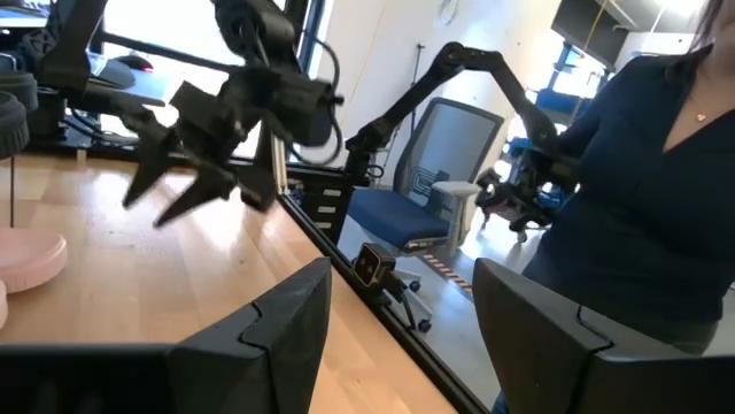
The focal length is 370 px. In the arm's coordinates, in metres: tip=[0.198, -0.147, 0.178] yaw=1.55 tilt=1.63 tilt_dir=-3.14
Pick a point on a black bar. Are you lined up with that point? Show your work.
Black bar: at (461, 397)
Spot straight below the gripper: below the picture
Offset right in the picture ≈ 0.130 m
Offset up in the picture ≈ 0.181 m
Picture right, in the arm's axes = (cos(yaw), sin(yaw)) = (cos(1.55), sin(1.55)) = (0.021, 1.000)
Picture up, in the arm's axes = (-sin(yaw), cos(yaw)) = (-1.000, 0.021)
Move = offset right × picture right + offset up × picture up = 0.130 × (0.021, 1.000) + 0.181 × (-1.000, 0.021) = (-0.178, 0.134) m
New position = tip + move = (0.198, -0.147) + (-0.178, 0.134) = (0.020, -0.013) m
Distance to move = √((-0.178)² + 0.134²) = 0.223 m
Lined up (within 0.02 m)? 0.223 ≥ 0.02, so no
